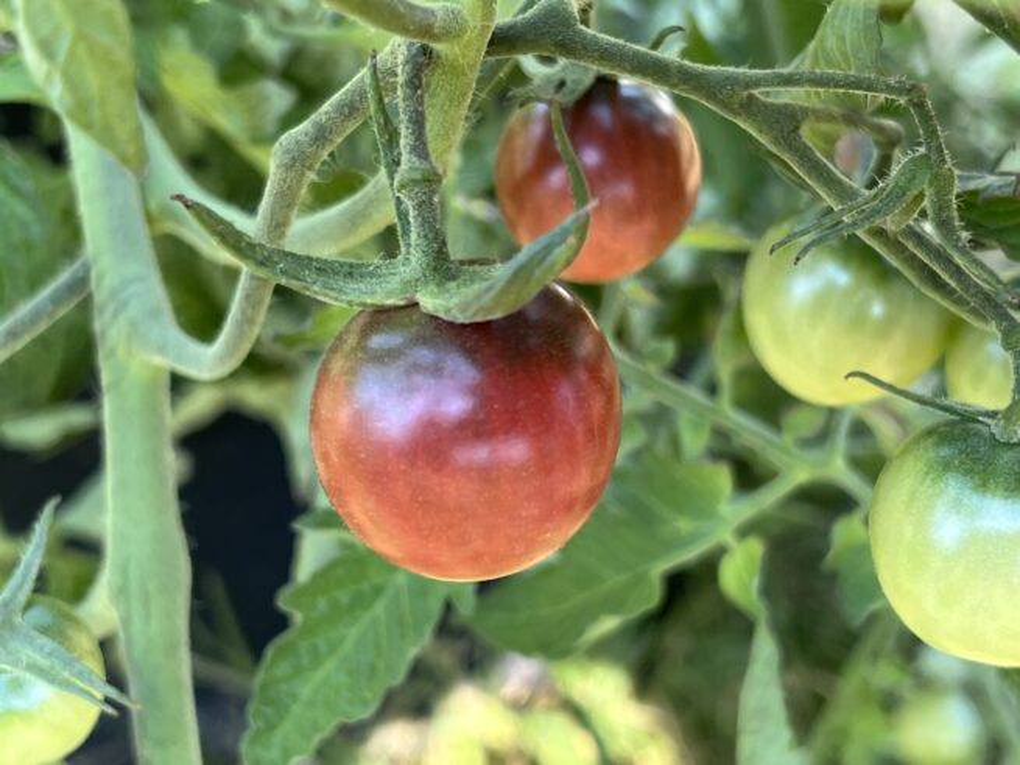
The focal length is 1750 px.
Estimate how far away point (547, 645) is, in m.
0.296
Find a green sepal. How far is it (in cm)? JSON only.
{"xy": [313, 270], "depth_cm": 15.8}
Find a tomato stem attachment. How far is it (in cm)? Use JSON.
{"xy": [419, 167], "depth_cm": 15.5}
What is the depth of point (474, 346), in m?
0.168
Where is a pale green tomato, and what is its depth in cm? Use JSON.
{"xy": [837, 320], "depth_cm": 22.5}
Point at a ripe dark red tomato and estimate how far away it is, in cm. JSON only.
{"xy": [467, 435], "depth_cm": 16.9}
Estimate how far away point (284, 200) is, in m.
0.178
